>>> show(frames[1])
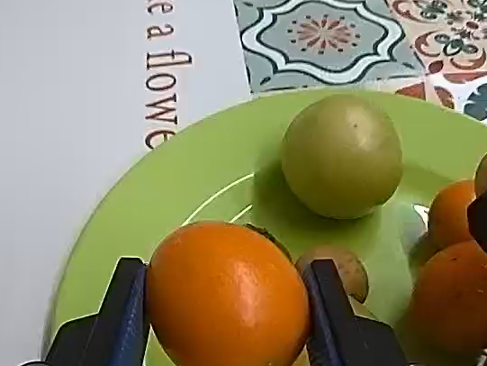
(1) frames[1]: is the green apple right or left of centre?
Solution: right
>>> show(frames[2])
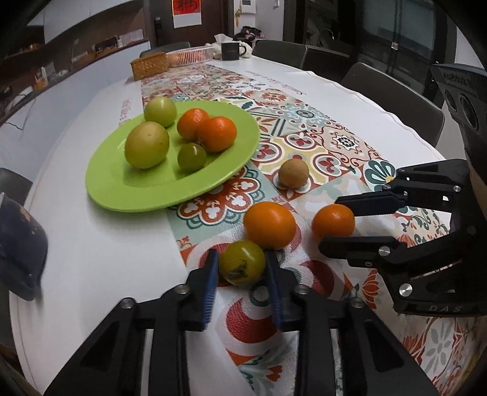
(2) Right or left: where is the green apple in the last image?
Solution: left
